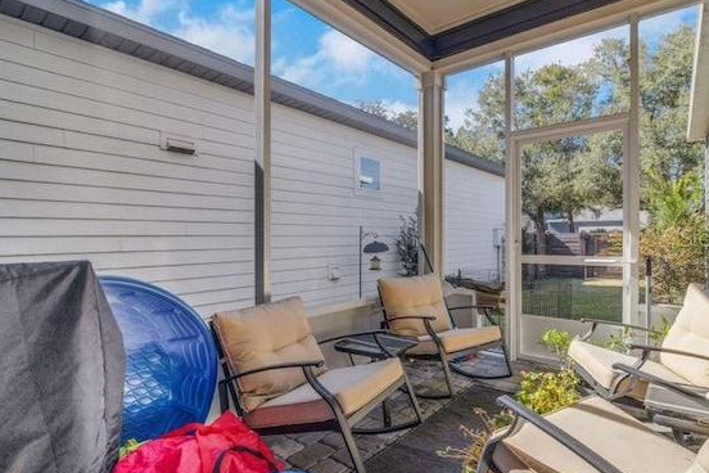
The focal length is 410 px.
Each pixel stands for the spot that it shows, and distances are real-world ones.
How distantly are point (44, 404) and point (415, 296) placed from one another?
2.72 metres

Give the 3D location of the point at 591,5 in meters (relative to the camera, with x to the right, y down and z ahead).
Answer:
(2.01, -1.96, 3.39)

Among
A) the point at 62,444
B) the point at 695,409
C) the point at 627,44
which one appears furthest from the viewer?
the point at 627,44

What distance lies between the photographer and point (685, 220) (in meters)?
3.08

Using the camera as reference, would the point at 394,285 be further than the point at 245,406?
Yes

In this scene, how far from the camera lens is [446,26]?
13.7 feet

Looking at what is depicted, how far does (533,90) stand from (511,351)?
2.53 meters

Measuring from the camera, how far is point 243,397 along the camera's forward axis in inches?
87.5

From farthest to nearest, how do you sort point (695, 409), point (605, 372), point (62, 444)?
point (605, 372) → point (695, 409) → point (62, 444)

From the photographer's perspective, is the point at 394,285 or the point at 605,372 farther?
the point at 394,285

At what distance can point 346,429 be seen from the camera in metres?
1.97

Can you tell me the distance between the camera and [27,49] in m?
2.12

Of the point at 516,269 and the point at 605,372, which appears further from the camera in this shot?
the point at 516,269

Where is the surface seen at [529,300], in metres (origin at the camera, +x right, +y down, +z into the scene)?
(1.71, 0.62, 3.90)

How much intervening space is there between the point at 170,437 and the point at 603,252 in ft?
11.3

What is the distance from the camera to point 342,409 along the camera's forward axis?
2.00 meters

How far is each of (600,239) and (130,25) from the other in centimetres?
380

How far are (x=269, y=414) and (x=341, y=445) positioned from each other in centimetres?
60

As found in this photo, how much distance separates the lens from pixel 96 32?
7.73 feet

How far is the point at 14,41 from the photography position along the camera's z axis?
2.07 metres

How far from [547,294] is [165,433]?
3.28m

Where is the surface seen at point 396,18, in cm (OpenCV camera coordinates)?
(40, -208, 391)

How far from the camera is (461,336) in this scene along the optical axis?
321 cm
